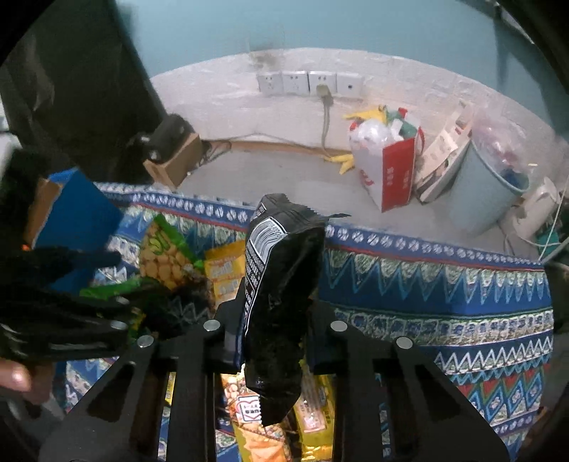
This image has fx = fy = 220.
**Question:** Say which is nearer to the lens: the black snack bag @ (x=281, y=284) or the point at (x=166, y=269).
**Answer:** the black snack bag @ (x=281, y=284)

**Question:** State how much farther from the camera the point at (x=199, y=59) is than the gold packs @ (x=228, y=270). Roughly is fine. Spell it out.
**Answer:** thirty-eight centimetres

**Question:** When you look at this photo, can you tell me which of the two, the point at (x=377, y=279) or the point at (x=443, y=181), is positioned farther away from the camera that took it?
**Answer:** the point at (x=443, y=181)

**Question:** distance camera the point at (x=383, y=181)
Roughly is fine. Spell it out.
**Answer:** fifty-one centimetres

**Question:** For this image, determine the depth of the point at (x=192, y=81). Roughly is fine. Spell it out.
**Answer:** sixty-six centimetres

